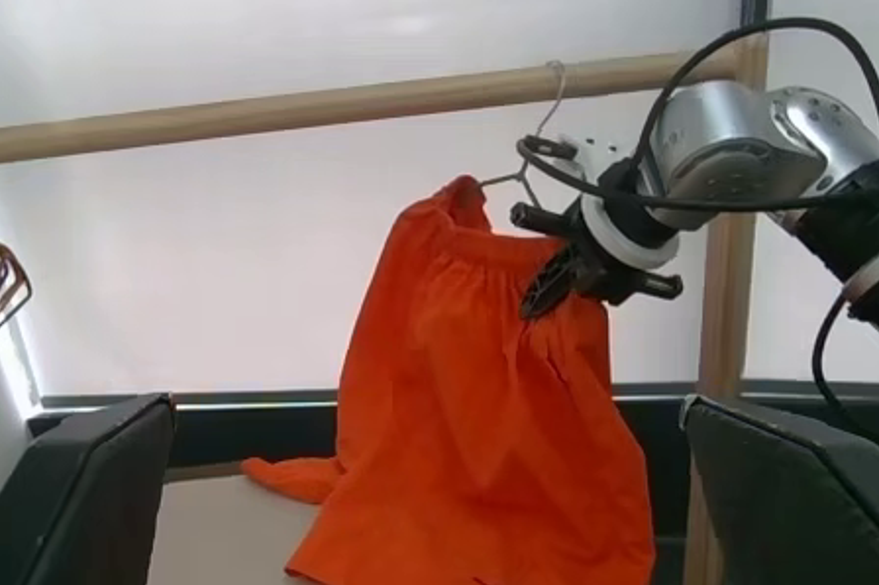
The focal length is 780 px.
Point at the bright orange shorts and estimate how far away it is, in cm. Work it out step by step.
Location: (481, 489)
Edges: (347, 355), (652, 545)
Size in pixels = √((652 - 347)² + (545 - 355)²) = 359 px
Actual size ≈ 29.7 cm
Depth = focal length × actual size / size in pixels = 780 × 29.7 / 359 = 64.5 cm
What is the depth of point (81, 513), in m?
0.073
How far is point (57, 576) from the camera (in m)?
0.068
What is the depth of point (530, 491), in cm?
58.7
